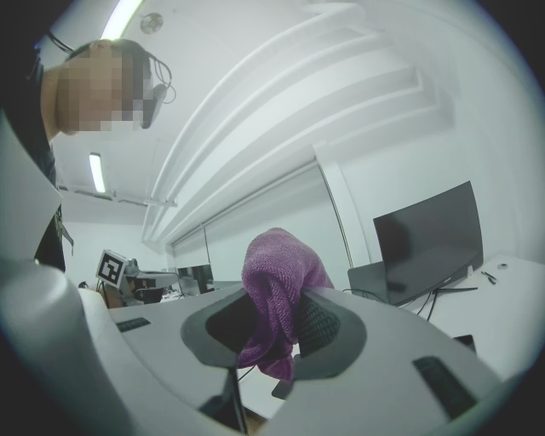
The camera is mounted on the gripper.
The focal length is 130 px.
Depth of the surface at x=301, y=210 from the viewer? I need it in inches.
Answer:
Somewhere near 39.6 inches.
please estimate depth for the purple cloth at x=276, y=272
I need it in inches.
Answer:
Estimated at 3.1 inches.
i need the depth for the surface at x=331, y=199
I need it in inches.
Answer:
34.8 inches, roughly.
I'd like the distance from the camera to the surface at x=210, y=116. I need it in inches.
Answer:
About 26.0 inches.
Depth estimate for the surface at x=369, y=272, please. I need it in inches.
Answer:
Somewhere near 20.2 inches.
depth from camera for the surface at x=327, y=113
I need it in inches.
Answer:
Looks like 28.0 inches.
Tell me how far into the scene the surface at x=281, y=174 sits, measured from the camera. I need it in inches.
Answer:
42.1 inches, roughly.
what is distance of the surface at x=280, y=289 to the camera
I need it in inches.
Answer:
The surface at x=280, y=289 sits about 3.1 inches away.
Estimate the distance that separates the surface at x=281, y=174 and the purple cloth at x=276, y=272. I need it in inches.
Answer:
Estimated: 42.2 inches.
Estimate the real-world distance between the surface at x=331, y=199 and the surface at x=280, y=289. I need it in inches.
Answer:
About 36.2 inches, straight-line.
